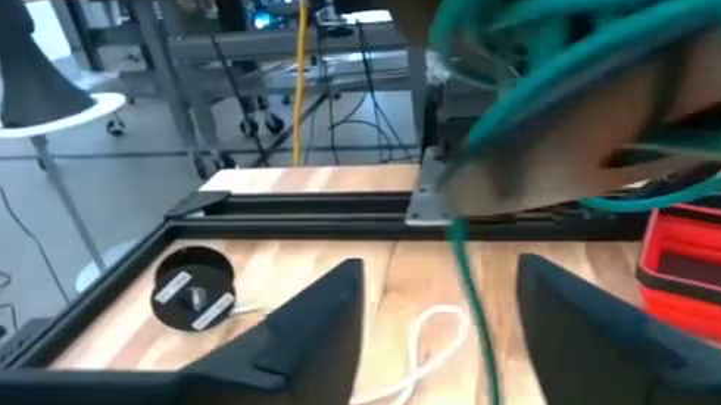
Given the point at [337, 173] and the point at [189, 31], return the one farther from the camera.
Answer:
point at [189, 31]
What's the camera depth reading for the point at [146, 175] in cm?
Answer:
268
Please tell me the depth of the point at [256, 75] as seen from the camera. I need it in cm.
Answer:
255
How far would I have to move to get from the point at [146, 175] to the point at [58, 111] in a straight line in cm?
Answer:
116
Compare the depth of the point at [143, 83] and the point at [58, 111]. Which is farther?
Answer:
point at [143, 83]
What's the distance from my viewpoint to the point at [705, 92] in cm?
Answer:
6
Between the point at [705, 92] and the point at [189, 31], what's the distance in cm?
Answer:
253
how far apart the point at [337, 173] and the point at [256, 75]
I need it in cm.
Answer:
205
